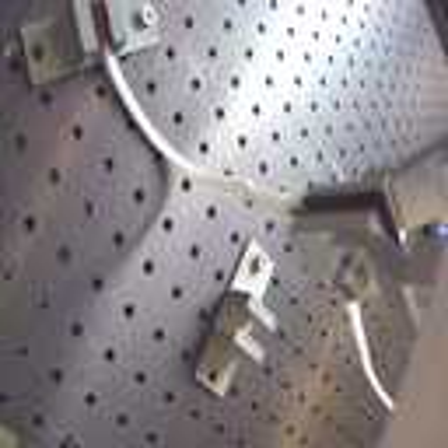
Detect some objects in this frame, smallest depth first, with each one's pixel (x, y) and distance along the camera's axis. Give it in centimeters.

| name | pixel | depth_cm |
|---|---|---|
| silver metal bracket | [57, 47] | 19.0 |
| metal screw | [148, 15] | 22.1 |
| silver metal bracket | [229, 341] | 24.1 |
| metal screw | [260, 264] | 27.1 |

